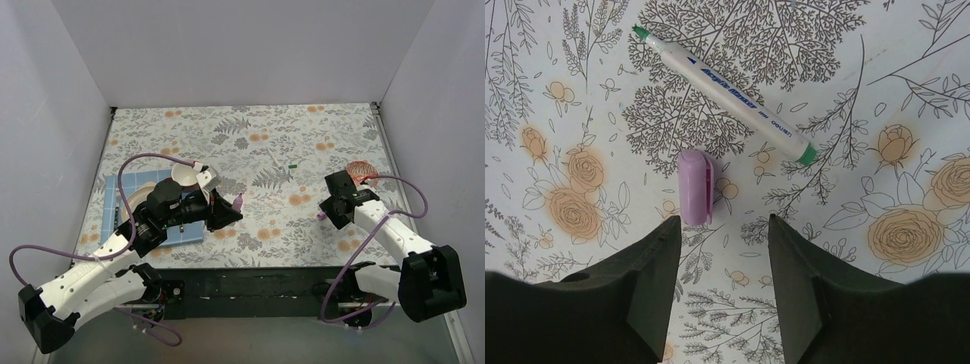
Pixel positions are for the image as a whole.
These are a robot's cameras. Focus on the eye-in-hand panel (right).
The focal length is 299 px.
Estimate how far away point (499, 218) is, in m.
0.237
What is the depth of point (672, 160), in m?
0.181
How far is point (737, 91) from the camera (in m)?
0.150
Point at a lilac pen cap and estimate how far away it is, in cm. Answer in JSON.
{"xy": [694, 186], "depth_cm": 16.5}
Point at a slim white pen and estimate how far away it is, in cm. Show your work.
Pixel: (723, 95)
Endpoints: (634, 25), (814, 160)
Span in the image = sqrt((814 - 634)**2 + (160 - 25)**2) = 225 px
Real span ~ 11.3 cm
Depth = focal length * real span / span in the image = 299 * 11.3 / 225 = 15.0 cm
